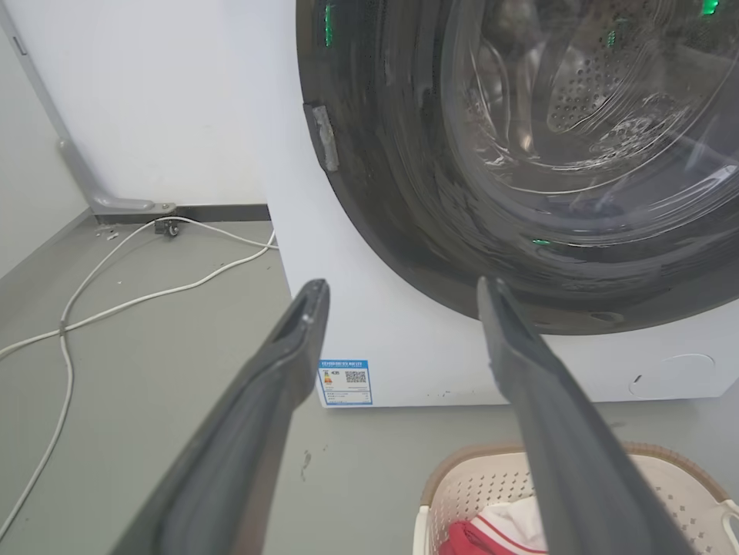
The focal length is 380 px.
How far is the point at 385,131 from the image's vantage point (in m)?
0.28

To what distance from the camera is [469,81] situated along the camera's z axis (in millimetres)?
287

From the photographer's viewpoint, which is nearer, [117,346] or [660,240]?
[660,240]

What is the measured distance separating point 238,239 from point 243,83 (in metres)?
0.78

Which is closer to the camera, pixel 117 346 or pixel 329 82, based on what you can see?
pixel 329 82

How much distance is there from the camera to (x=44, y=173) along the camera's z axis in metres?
0.91

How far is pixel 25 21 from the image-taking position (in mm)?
781

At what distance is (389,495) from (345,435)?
4.29 inches

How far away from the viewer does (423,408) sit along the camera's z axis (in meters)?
0.58

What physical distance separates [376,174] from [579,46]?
0.656 feet

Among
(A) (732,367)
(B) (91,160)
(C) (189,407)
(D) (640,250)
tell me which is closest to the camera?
(D) (640,250)

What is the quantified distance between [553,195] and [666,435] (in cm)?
43.5

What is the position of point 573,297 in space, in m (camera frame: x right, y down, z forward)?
(0.200, 0.020, 0.352)

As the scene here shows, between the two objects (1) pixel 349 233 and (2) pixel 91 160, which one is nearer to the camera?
(1) pixel 349 233

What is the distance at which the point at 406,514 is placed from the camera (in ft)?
1.57

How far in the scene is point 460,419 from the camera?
1.845ft

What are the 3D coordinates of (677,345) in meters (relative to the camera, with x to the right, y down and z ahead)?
(0.393, 0.088, 0.438)

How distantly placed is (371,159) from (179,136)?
843 mm

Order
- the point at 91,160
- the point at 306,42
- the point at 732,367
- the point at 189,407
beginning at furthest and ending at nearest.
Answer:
the point at 91,160, the point at 189,407, the point at 732,367, the point at 306,42

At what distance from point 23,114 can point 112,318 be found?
491mm

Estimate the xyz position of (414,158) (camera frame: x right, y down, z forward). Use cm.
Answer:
(3.5, -9.4, 29.3)

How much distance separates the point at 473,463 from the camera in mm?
390

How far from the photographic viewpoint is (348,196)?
11.95 inches
